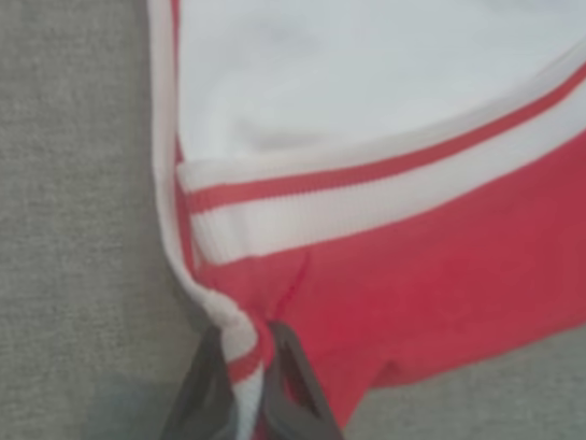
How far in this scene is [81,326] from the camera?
0.326ft

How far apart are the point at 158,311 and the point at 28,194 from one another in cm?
3.4

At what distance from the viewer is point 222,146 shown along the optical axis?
10.6 centimetres

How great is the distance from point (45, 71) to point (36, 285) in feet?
0.145

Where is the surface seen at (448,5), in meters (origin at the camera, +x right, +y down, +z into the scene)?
(0.036, -0.049, 0.129)

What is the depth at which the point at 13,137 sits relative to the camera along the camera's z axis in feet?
0.341

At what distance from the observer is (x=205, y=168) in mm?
103

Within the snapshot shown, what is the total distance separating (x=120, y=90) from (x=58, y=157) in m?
0.019

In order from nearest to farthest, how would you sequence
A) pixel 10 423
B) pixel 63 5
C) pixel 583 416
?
pixel 10 423
pixel 63 5
pixel 583 416

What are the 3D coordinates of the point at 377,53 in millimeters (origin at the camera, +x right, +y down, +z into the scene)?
(18, -36, 121)

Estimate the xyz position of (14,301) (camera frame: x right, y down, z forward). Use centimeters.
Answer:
(-5.3, 1.6, 9.7)

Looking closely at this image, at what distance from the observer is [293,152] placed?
110 millimetres

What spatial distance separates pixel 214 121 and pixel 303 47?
2.6 centimetres

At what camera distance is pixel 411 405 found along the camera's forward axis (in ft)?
0.407

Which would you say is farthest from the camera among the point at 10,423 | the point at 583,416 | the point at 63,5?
the point at 583,416

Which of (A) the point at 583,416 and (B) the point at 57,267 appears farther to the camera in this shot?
(A) the point at 583,416

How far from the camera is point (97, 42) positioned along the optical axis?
4.45 inches

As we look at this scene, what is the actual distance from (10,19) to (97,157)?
3.4 cm

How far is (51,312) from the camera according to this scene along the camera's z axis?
9.9 centimetres

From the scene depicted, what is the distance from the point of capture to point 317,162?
11.2 cm

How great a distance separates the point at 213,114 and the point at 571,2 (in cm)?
9.4
